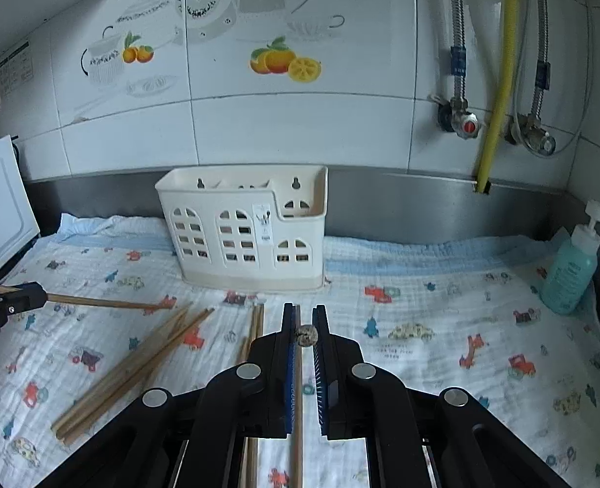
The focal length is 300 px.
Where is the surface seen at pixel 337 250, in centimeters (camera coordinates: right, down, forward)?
(5.5, 1.0, 43.9)

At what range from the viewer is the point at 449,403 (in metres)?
0.063

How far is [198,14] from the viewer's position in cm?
32.6

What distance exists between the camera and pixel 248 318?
0.333 metres

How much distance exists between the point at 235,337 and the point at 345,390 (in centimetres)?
25.6

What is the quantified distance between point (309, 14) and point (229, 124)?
200 millimetres

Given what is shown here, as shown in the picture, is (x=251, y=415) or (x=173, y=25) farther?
(x=173, y=25)

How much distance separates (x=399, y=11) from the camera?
0.299 metres

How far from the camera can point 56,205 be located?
521 millimetres

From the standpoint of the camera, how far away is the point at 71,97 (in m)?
0.403

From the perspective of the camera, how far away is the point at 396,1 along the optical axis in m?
0.290

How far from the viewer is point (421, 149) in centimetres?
40.5

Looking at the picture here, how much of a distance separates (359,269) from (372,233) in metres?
0.080

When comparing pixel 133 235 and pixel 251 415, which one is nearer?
pixel 251 415

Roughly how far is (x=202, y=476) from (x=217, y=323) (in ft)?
0.982

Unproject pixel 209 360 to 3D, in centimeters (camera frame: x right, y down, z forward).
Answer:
(-9.4, 12.1, 28.7)

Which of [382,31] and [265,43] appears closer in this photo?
[382,31]

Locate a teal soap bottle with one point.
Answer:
(569, 267)
